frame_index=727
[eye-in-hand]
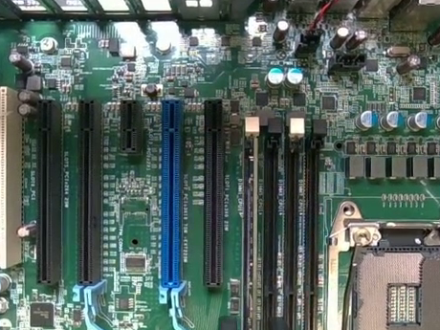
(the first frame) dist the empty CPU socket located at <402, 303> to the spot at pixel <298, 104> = 4.5 inches
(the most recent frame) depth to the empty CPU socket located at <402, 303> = 7.2 inches
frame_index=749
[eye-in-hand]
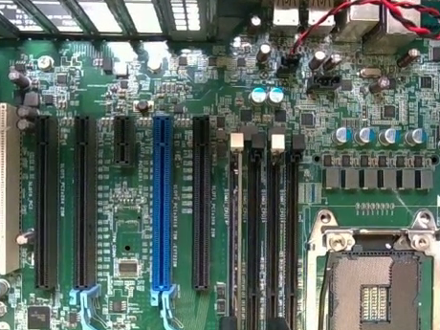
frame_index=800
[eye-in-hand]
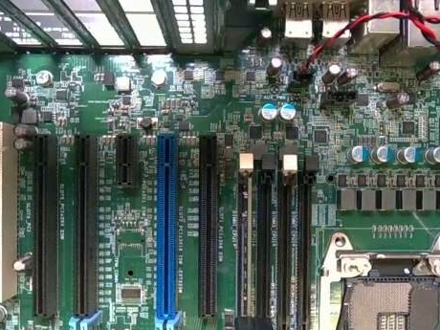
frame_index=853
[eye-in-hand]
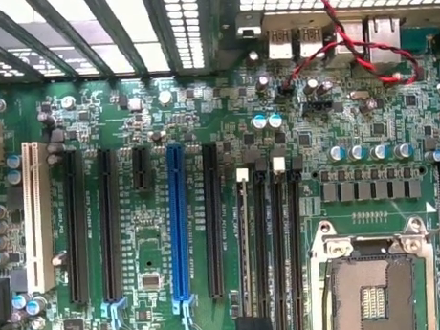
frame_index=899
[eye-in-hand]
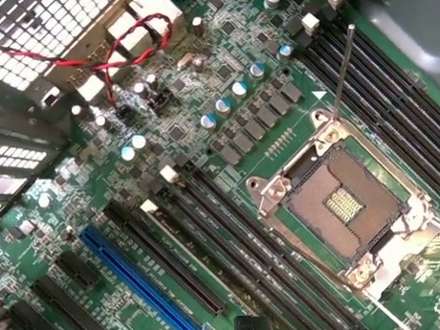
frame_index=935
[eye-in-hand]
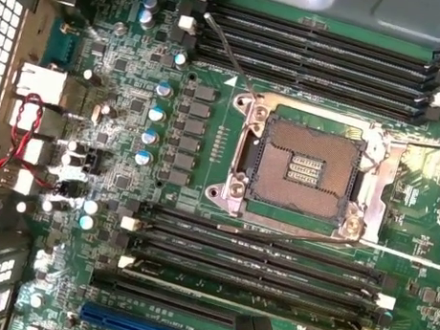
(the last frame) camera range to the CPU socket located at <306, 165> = 8.8 inches
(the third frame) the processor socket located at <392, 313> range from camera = 7.4 inches
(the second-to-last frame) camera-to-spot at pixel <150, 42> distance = 8.4 inches
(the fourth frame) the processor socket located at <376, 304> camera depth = 8.8 inches
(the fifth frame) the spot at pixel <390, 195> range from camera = 8.7 inches
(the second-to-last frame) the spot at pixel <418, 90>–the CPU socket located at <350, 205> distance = 3.1 inches
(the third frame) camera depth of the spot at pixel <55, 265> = 7.4 inches
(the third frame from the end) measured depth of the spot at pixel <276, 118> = 8.8 inches
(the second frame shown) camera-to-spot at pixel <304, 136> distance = 7.5 inches
